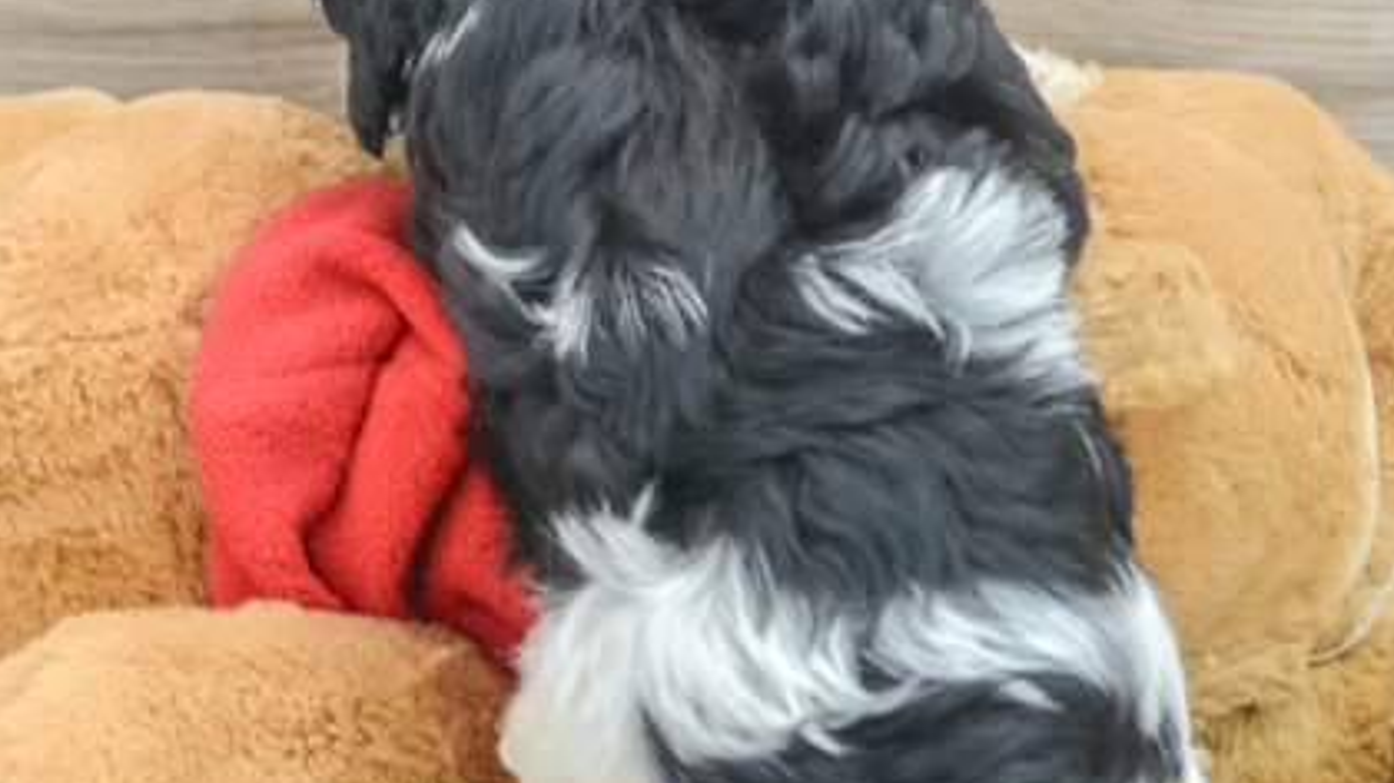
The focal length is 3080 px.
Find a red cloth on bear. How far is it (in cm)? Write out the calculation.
Position in the image: (346, 429)
Endpoints: (283, 207), (399, 615)
Span in the image = √((399 - 283)² + (615 - 207)²) = 424 px
Actual span ≈ 9.4 cm
Depth = focal length · actual span / span in the image = 3080 · 9.4 / 424 = 68.3 cm
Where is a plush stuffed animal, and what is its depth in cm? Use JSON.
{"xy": [310, 552], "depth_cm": 69.5}
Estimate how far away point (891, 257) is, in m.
0.606
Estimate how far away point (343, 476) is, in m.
0.688
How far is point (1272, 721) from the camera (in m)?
0.714
